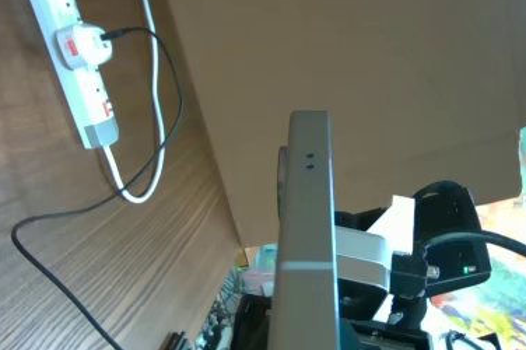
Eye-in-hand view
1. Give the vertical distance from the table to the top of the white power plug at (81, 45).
2.3 in
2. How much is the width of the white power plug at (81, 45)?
1.8 in
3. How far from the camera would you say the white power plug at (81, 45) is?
20.6 in
